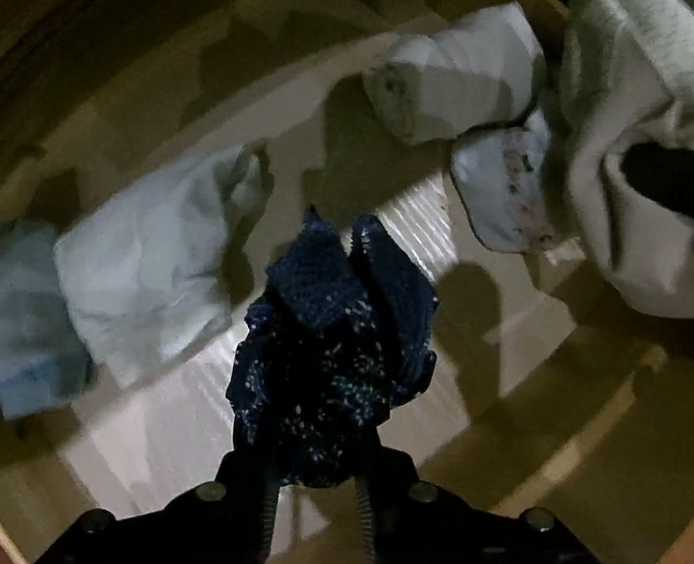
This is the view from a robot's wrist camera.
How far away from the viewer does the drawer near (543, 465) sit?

0.112 metres.

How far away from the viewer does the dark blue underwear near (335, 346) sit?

0.104 metres.

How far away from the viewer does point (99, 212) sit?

0.134 metres.

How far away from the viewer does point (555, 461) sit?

0.111 metres.

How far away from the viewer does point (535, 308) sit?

0.171 metres.

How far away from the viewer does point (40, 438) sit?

0.148 metres.

